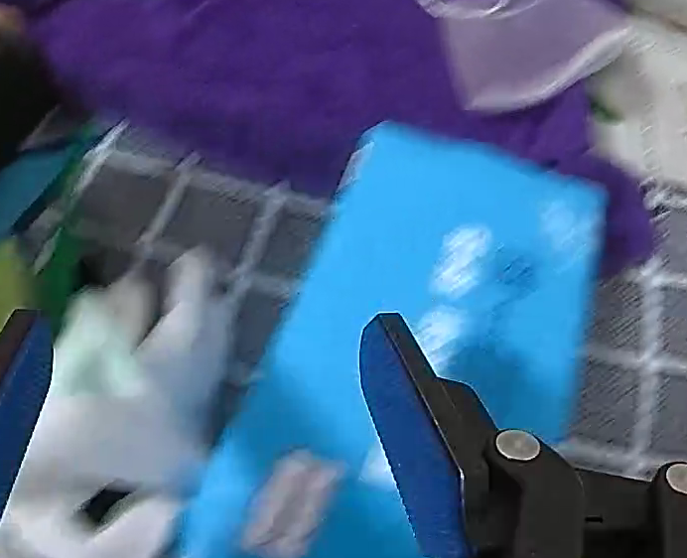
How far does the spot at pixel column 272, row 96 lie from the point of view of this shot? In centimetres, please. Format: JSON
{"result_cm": 28.3}

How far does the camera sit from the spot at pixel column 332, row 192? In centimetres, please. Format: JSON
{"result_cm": 25.4}

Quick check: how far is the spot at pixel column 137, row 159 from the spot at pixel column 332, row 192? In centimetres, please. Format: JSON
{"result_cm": 9.1}

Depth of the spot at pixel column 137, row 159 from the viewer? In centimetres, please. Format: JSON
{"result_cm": 26.4}

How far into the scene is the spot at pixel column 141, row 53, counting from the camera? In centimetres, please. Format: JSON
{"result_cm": 29.6}

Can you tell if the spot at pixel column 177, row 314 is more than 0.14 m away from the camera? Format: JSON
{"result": true}

